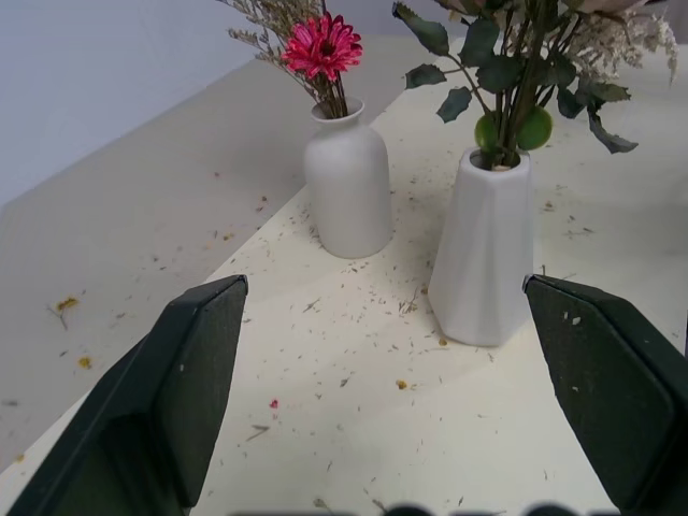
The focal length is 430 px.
(1) I need to know: is the spot at pixel [538, 51] over 8 centimetres from the camera? Return a boolean.
Solution: True
(2) Where in the image can you see the round vase?
Solution: [346, 178]
